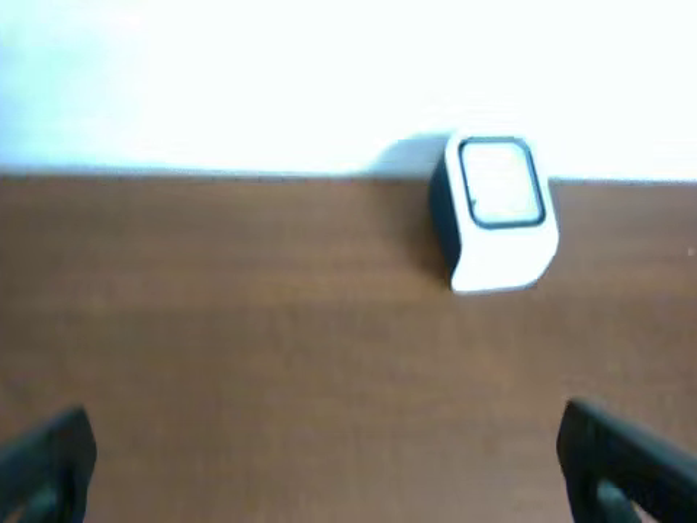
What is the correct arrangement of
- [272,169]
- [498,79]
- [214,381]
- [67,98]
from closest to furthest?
[214,381] < [67,98] < [498,79] < [272,169]

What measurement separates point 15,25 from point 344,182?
29.4cm

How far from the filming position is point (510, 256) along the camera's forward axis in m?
0.40

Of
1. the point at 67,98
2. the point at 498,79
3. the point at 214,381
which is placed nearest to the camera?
the point at 214,381

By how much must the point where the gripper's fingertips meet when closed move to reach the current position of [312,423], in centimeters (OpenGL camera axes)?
(-2.2, -8.6, -25.3)

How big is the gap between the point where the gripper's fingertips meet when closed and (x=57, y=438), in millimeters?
49

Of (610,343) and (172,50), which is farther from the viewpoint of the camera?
(610,343)

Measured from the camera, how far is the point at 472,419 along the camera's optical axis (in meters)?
0.37

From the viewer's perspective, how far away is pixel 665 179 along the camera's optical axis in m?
0.56

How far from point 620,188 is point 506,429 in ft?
1.09

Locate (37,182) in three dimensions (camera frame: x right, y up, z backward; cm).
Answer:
(-28.6, 7.3, -41.9)

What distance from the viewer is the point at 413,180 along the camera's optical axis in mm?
496

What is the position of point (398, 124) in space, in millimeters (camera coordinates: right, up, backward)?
(47, 129, -446)

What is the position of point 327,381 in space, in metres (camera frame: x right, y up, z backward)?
(-0.017, -0.093, -0.367)

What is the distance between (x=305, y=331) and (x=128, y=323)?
140 mm

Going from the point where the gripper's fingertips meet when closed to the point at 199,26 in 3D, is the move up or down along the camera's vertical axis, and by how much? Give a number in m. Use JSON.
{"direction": "up", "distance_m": 0.208}

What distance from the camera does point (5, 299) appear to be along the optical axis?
1.173ft

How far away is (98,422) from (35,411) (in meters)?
0.04

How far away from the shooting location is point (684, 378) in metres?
0.42

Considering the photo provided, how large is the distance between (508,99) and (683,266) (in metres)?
0.26

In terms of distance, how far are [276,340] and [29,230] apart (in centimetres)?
23.6

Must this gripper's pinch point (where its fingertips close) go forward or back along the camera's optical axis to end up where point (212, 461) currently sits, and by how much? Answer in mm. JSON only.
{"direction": "forward", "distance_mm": 227}

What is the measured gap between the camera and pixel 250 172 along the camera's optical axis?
1.531 ft

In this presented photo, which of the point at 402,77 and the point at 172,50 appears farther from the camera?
the point at 402,77

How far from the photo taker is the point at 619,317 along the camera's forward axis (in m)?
0.44

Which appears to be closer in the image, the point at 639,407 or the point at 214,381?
the point at 214,381

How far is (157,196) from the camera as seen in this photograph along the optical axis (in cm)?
43.2
